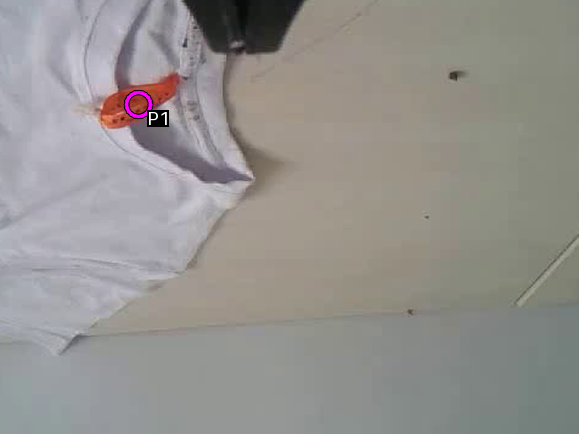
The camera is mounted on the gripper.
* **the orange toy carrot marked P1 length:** 5 cm
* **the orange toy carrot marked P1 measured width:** 2 cm
